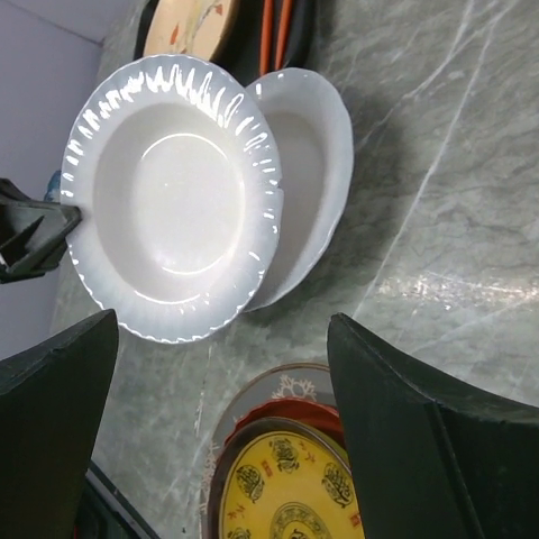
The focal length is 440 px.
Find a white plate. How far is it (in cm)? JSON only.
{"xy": [173, 171], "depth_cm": 34.2}
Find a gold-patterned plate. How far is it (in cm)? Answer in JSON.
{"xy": [283, 485], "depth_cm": 27.6}
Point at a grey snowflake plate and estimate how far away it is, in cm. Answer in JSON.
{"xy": [302, 381], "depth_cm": 28.0}
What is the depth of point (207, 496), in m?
0.327
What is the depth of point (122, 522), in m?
0.471
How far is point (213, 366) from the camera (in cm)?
39.3
